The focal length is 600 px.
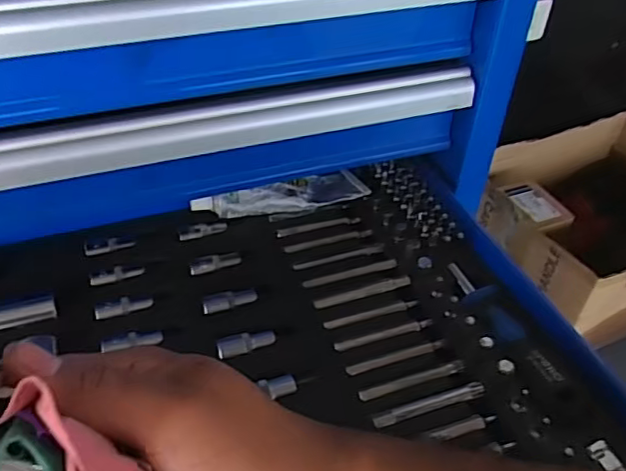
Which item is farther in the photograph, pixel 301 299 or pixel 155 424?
pixel 301 299

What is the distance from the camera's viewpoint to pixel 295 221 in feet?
1.567

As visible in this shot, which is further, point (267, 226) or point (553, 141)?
point (553, 141)

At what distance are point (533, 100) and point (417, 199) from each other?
102.1 centimetres

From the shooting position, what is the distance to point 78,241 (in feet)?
1.462

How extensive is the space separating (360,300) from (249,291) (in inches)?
3.07

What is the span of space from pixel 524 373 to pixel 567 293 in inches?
25.56

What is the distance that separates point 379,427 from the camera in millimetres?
343

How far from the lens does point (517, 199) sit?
43.72 inches

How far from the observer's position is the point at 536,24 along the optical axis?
1084mm

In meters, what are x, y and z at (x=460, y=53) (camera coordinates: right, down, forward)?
(0.107, -0.131, 0.437)

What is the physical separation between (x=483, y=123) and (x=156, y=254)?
26.6cm

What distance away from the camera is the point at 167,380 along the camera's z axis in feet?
0.660

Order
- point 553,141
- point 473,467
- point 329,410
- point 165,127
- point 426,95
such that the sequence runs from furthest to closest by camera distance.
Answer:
point 553,141 > point 426,95 > point 165,127 > point 329,410 > point 473,467

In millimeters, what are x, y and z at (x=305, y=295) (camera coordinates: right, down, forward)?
(-6, 42, 418)

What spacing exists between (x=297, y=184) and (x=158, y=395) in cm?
31.5

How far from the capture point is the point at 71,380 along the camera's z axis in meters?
0.196

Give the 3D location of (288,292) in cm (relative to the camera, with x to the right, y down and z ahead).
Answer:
(-1.7, 4.0, 42.0)

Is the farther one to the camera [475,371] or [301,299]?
[301,299]

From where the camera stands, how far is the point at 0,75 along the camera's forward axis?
0.336 metres

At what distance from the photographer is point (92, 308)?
0.401m

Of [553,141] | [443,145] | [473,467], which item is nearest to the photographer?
[473,467]

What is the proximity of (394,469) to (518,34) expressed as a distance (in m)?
0.325
